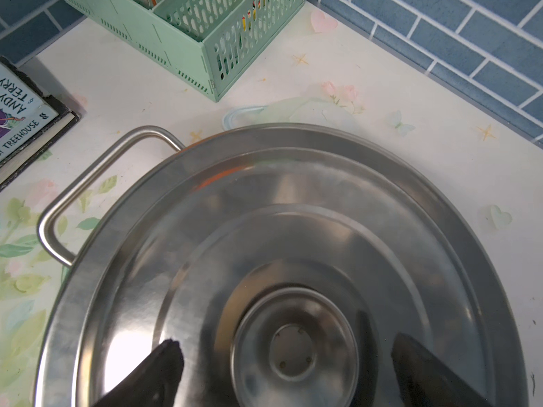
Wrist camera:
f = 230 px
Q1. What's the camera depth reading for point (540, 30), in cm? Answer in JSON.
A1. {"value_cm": 30.9}

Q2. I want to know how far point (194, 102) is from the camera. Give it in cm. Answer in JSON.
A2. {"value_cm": 38.5}

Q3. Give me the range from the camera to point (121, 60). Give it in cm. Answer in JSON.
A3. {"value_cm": 40.7}

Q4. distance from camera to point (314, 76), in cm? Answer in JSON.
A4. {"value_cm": 41.0}

